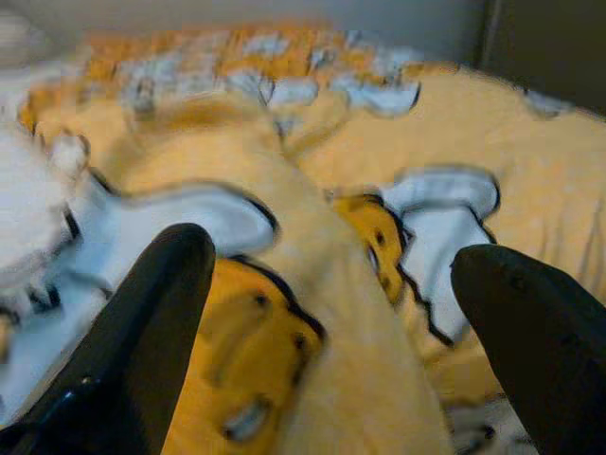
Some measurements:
pixel (393,281) vs pixel (191,136) closest: pixel (393,281)
d_depth(pixel (348,137), pixel (570,213)) (m): 0.119
farther one between pixel (318,294) and pixel (88,60): pixel (88,60)
